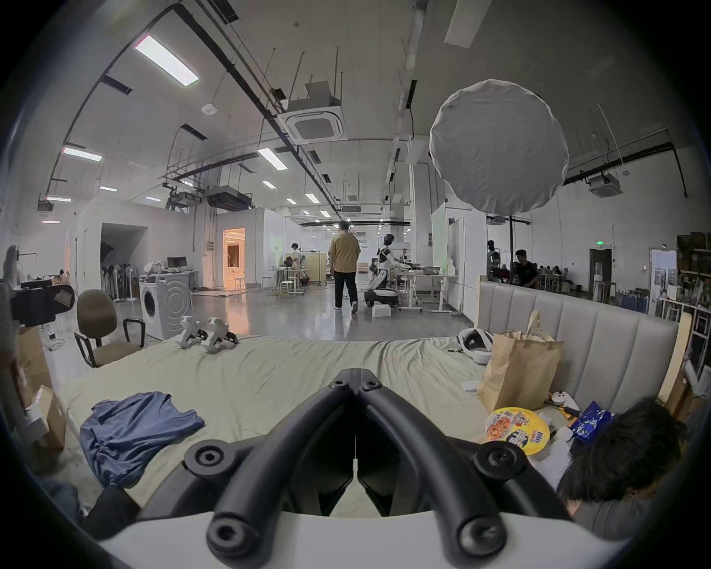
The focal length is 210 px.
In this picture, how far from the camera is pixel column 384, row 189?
316.5 inches.
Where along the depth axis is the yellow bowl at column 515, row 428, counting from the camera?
Its depth is about 13.7 inches.
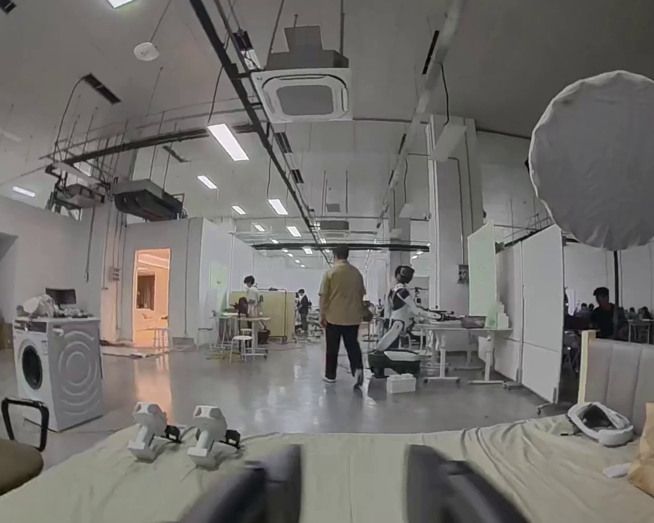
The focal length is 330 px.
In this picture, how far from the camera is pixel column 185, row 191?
303.7 inches.
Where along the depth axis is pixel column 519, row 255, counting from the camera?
Its depth is about 142.5 inches.
